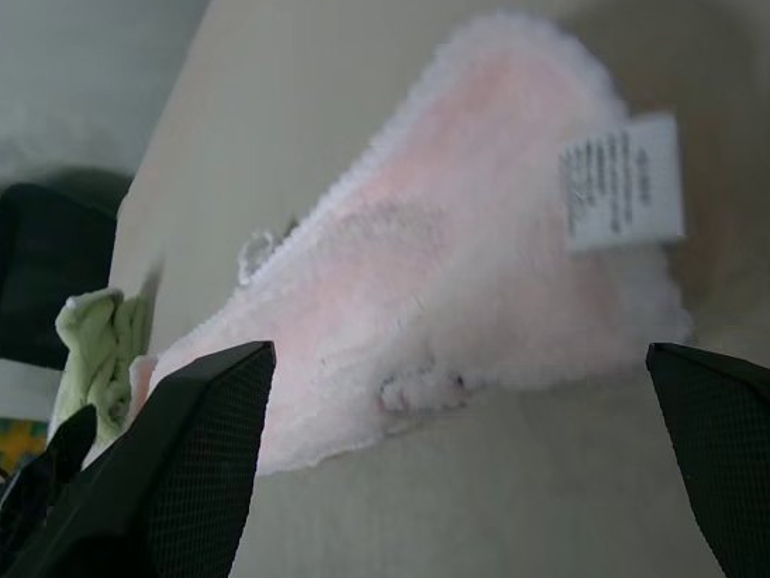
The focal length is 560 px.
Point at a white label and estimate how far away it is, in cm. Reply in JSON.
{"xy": [622, 179], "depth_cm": 10.2}
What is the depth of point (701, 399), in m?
0.085
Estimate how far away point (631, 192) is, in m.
0.101
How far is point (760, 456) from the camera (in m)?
0.072
